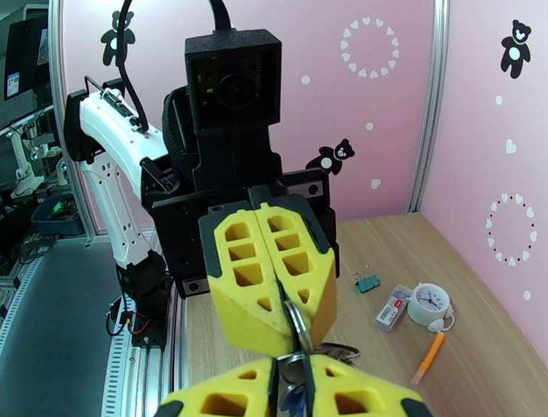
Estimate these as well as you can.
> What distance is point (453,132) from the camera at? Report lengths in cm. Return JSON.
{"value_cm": 75}
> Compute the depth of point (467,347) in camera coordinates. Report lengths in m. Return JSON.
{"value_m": 0.47}
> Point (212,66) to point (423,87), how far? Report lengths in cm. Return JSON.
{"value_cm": 88}
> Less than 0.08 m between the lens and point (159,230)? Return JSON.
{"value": false}
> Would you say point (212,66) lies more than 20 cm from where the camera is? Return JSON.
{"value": false}
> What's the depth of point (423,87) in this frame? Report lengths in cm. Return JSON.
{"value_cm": 79}
